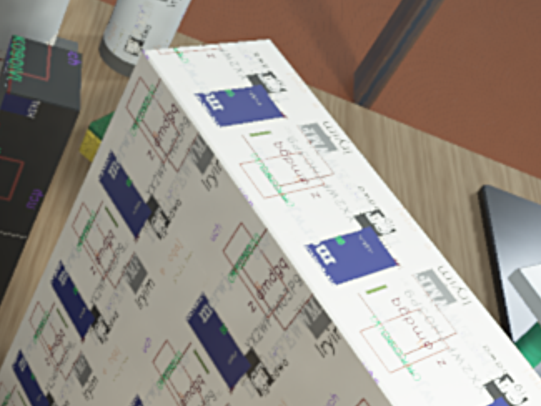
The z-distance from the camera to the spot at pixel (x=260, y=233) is 0.287 metres.
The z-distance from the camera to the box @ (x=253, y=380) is 0.302 metres.
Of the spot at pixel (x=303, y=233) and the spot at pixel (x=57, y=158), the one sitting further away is the spot at pixel (x=57, y=158).
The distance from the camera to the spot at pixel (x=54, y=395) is 0.406 metres.
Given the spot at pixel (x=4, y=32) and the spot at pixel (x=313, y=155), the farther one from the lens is the spot at pixel (x=4, y=32).
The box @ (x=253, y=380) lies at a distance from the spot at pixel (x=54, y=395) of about 0.139 metres.
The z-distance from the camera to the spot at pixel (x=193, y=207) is 0.309 metres.
